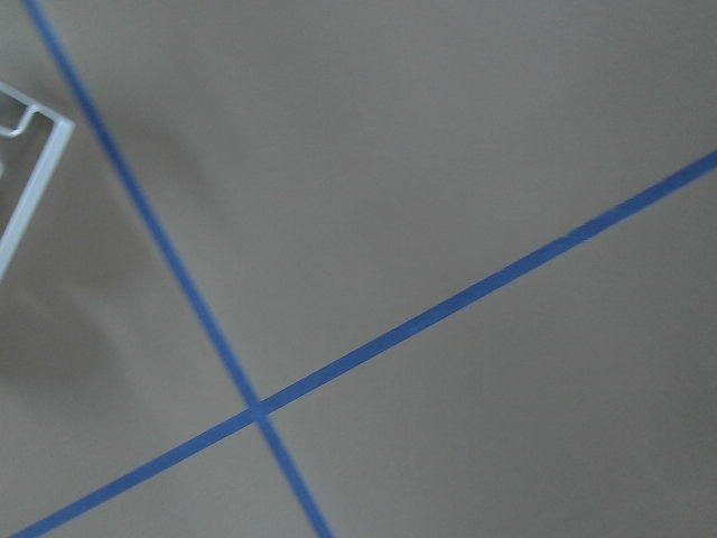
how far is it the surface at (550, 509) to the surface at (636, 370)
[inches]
4.1 in.
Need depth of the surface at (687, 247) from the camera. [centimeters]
32.1 cm.
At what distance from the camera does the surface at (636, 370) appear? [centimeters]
32.5 cm.
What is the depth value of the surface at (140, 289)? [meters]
0.361 m.
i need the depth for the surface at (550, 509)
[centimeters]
33.2 cm.
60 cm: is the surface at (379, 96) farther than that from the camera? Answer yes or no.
No.
